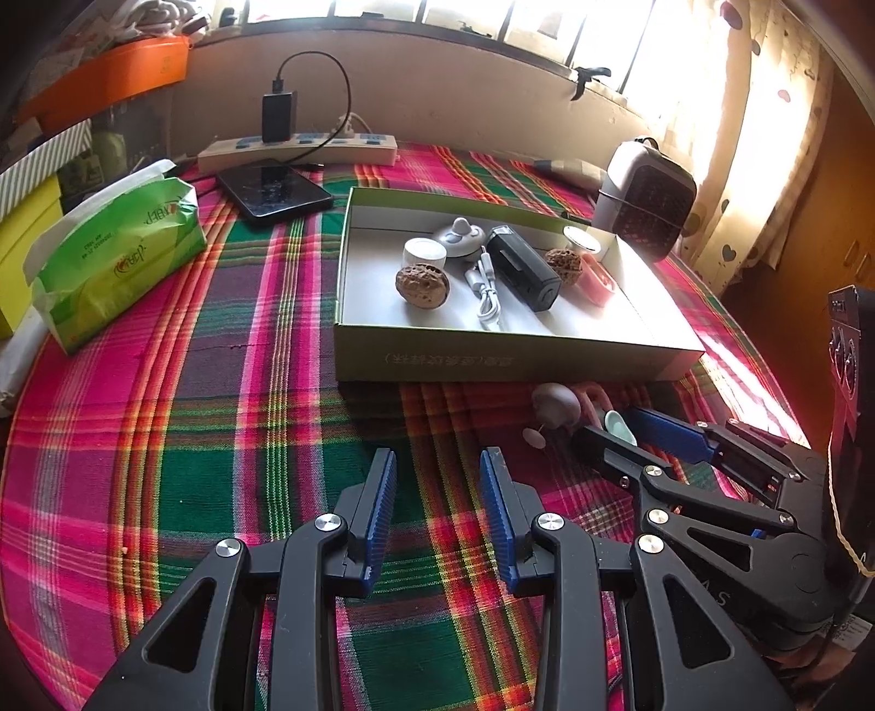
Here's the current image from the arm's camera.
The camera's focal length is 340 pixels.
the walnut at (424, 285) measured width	2.9 cm.
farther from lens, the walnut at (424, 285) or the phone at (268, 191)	The phone.
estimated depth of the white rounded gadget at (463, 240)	21.4 cm.
